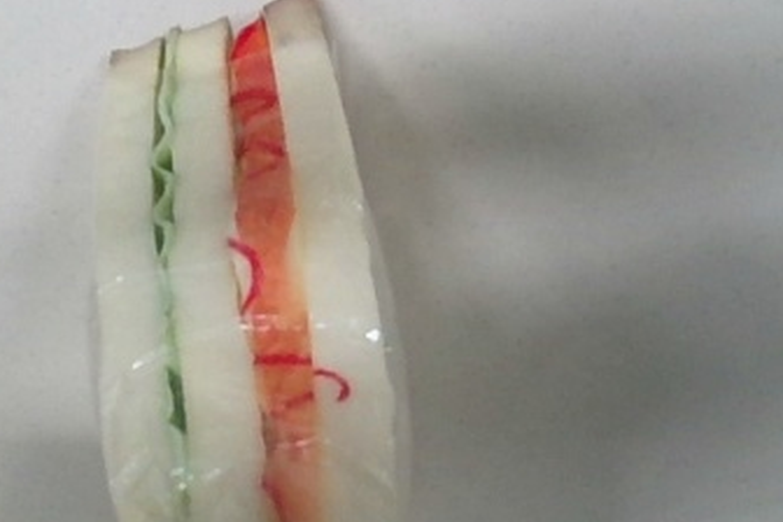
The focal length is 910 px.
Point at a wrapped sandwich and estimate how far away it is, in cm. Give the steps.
Pixel: (257, 448)
Edges: (100, 438), (400, 411)
Apparent size = √((400 - 100)² + (438 - 411)²) = 301 px
Physical size ≈ 4.9 cm
Depth = focal length × physical size / apparent size = 910 × 4.9 / 301 = 14.8 cm
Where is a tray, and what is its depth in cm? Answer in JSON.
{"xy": [711, 187], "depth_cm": 20.3}
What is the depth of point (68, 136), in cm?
20.2
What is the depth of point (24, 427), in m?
0.225
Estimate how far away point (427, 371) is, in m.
0.219
